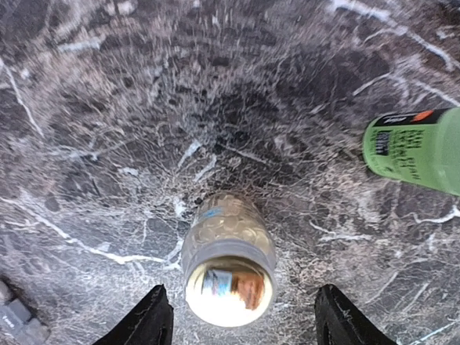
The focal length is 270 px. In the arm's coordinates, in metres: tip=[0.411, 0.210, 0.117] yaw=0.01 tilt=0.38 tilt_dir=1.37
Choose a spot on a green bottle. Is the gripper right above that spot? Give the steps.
Green bottle: pixel (447, 150)
Going straight down, the gripper lands at: (243, 292)
Offset right in the picture ≈ 0.100 m
Offset up in the picture ≈ 0.057 m
Picture right, in the arm's axes = (cos(yaw), sin(yaw)) = (cos(0.01), sin(0.01)) = (1.000, 0.010)
Picture up, in the arm's axes = (-sin(yaw), cos(yaw)) = (-0.010, 1.000)
Move = offset right × picture right + offset up × picture up = 0.100 × (1.000, 0.010) + 0.057 × (-0.010, 1.000) = (0.099, 0.058) m
Goal = tip + move = (0.411, 0.210) + (0.099, 0.058) = (0.510, 0.268) m
Length of the move = √(0.099² + 0.058²) = 0.115 m
Lined up (within 0.02 m)? 0.115 ≥ 0.02, so no
